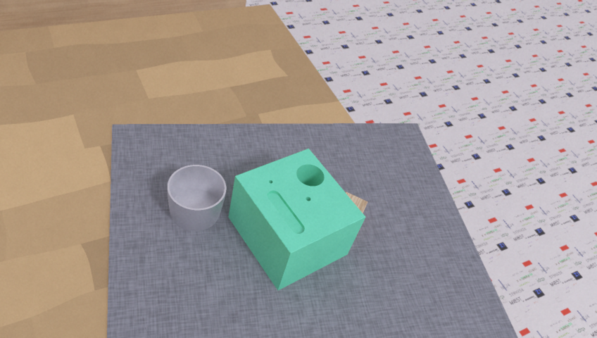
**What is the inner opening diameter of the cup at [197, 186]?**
0.054 m

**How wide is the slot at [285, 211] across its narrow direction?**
0.013 m

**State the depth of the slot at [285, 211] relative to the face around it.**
0.004 m

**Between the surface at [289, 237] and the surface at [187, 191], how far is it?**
0.144 m

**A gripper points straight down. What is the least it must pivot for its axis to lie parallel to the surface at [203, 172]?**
2°

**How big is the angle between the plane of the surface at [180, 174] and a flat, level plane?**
87°

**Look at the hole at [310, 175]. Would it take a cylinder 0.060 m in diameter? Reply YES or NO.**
NO

